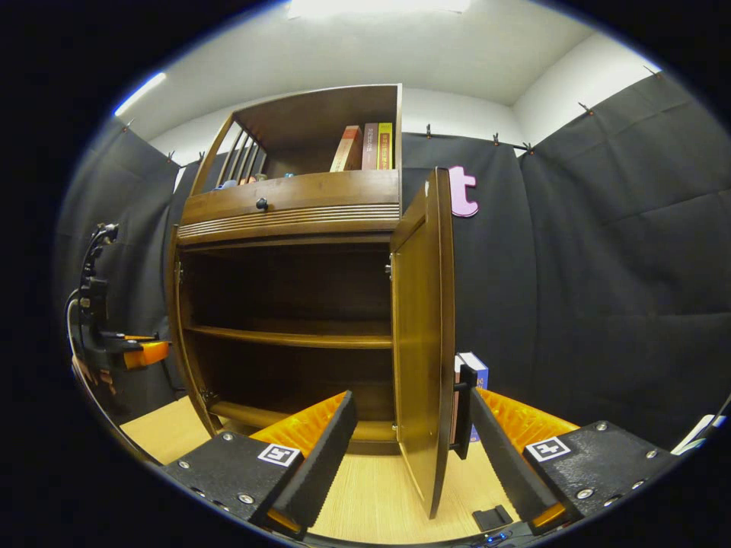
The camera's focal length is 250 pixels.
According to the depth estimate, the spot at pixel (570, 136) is 66.7 cm from the camera.
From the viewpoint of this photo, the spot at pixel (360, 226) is 47.7 cm away.
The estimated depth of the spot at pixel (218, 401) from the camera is 56.2 cm.
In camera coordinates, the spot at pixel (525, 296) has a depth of 93.5 cm.
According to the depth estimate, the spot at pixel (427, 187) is 20.1 cm from the camera.
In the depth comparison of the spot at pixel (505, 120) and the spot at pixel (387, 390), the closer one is the spot at pixel (387, 390).
